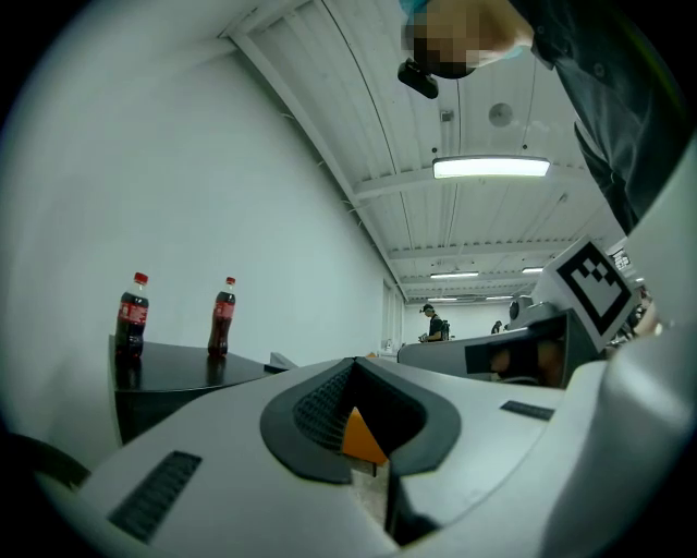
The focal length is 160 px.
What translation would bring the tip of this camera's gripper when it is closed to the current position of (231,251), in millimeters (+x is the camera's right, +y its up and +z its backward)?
(-636, 187, -639)

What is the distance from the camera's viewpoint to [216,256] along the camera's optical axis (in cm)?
67.1

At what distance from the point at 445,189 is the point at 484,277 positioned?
313.2 cm

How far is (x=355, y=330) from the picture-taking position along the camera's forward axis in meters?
2.150

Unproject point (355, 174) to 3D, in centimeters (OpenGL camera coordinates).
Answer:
(5.0, 122.9, -180.7)

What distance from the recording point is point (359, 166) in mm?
1687

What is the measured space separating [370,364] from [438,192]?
2.406 metres

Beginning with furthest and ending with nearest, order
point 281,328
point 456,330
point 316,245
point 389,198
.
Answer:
1. point 456,330
2. point 389,198
3. point 316,245
4. point 281,328

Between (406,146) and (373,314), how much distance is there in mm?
2491

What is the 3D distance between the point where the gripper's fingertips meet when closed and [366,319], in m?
2.513

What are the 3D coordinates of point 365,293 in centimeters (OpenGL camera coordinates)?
(22.2, -27.2, -259.9)

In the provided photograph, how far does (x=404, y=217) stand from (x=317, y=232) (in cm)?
158.9

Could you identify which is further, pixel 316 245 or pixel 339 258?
pixel 339 258

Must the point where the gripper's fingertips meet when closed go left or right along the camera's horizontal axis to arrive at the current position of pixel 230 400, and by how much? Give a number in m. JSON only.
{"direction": "left", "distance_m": 0.059}

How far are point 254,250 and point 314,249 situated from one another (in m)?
0.607

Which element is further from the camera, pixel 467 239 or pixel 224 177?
pixel 467 239

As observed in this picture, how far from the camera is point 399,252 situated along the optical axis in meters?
3.446

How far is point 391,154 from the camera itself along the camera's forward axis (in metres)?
1.492

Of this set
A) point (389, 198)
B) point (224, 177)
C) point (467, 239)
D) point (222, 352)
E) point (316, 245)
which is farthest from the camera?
point (467, 239)

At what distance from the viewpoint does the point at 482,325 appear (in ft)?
13.853

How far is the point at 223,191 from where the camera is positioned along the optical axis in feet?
2.260

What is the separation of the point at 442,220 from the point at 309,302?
7.790 feet

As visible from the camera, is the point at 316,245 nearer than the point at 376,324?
Yes

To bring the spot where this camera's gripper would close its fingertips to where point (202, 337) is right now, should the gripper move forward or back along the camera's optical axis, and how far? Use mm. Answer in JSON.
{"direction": "forward", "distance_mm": 459}

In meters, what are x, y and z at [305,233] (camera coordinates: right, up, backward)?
(-0.387, 0.361, -1.338)

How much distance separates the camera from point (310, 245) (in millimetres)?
1395

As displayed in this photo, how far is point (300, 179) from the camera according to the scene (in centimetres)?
127.3
